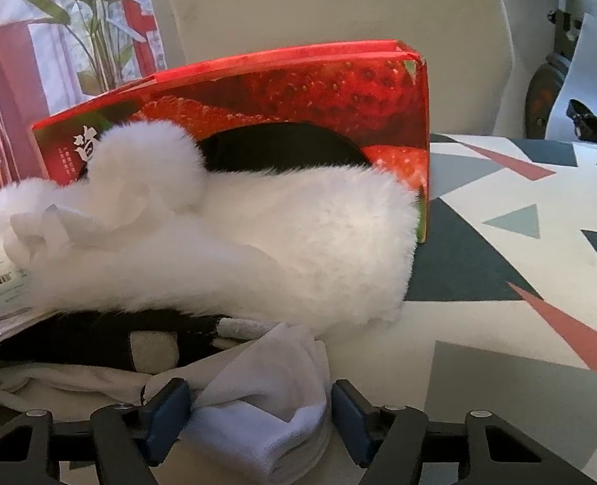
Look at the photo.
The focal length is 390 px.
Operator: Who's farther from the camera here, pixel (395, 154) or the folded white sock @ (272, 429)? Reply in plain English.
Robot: Between pixel (395, 154) and the folded white sock @ (272, 429), the one lying at greater depth is pixel (395, 154).
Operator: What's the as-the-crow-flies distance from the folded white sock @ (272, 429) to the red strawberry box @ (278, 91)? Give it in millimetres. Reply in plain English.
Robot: Measured point to point, the folded white sock @ (272, 429) and the red strawberry box @ (278, 91) are 188 millimetres apart.
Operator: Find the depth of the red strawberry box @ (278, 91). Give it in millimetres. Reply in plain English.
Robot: In camera coordinates, the red strawberry box @ (278, 91) has a depth of 227 millimetres.
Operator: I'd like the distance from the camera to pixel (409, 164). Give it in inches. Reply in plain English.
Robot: The distance from the camera to pixel (409, 164) is 9.3 inches.
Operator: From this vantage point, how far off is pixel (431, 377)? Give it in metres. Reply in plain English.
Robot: The z-distance from the camera to pixel (431, 377) is 0.167 metres.
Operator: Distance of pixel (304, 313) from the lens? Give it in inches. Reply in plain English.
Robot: Looking through the camera, pixel (304, 313) is about 6.8 inches away.
